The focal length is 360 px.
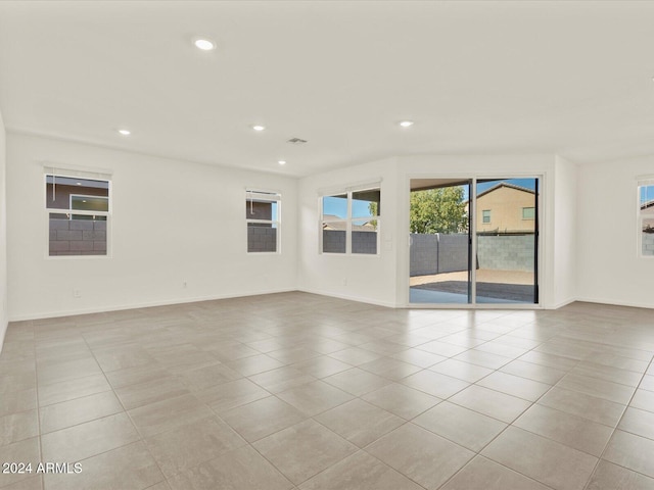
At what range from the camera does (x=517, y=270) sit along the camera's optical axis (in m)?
5.89

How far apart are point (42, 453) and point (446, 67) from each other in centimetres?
358

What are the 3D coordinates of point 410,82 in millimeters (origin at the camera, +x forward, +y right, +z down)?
(3100, 719, -1406)

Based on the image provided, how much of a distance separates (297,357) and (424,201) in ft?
13.1

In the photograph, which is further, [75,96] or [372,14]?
[75,96]

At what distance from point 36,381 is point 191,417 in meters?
1.49

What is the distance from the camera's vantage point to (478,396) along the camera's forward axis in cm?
251

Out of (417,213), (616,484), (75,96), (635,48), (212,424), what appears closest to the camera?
(616,484)

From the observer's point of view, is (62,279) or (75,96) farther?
(62,279)

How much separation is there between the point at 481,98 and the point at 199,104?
2.78 m

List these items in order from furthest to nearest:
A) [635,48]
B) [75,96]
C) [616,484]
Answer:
1. [75,96]
2. [635,48]
3. [616,484]

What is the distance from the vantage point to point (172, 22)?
7.50ft

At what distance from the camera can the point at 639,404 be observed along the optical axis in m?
2.39

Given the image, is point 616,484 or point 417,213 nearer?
point 616,484

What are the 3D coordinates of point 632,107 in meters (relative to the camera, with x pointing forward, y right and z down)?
(3.61, 3.07, -1.38)

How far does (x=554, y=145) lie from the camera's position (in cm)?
506

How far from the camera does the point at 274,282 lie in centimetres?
744

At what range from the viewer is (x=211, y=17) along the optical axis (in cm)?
223

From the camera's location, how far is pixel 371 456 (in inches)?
71.2

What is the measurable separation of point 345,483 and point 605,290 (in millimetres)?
6465

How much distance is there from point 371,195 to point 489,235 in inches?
81.9

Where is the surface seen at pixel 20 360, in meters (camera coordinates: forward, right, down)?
(3.19, -2.71, 1.03)

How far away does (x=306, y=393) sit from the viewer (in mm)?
2551
